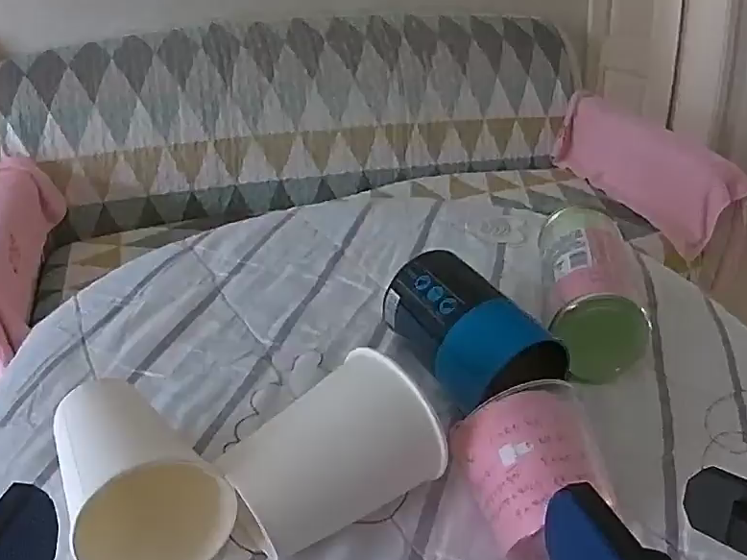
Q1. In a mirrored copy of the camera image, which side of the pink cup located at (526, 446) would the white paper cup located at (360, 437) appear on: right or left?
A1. right

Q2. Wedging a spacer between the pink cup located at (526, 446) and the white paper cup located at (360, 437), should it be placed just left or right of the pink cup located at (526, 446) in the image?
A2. left

